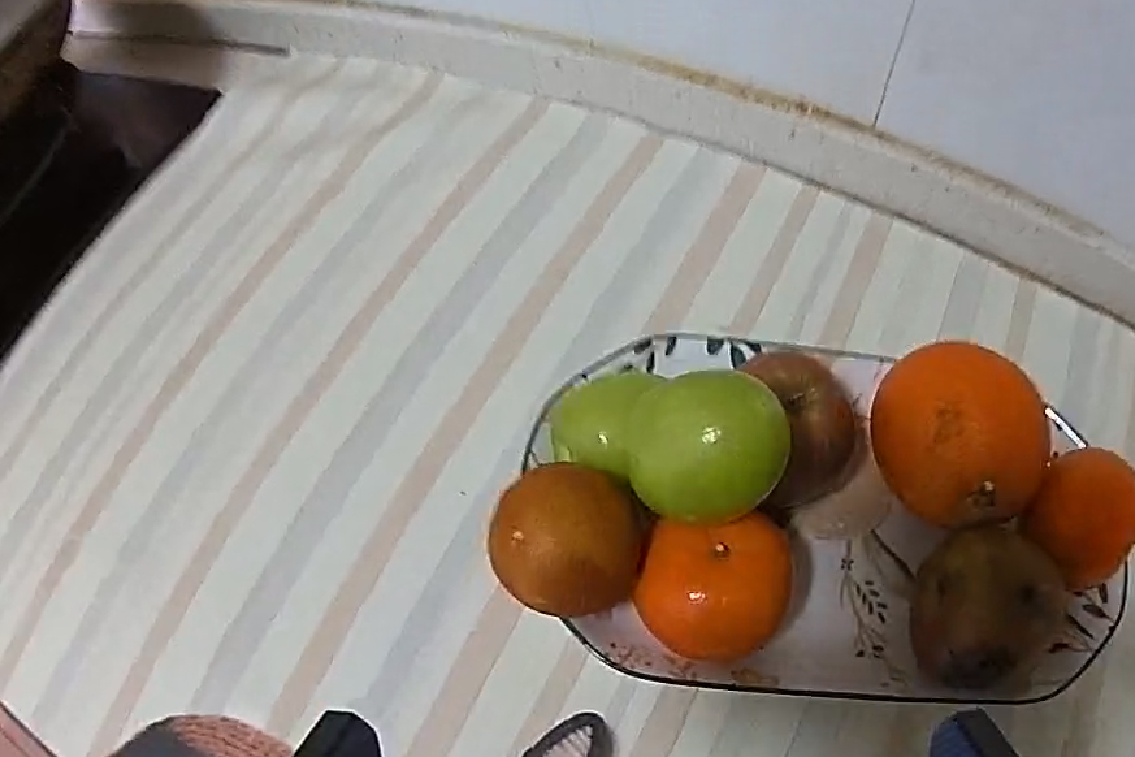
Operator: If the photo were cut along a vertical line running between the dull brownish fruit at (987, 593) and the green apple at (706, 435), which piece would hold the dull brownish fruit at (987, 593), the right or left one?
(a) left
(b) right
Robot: (b) right
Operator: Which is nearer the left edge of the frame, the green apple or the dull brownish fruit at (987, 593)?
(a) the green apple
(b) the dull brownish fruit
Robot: (a) the green apple
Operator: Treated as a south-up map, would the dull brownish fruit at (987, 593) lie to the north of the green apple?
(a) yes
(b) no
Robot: (a) yes
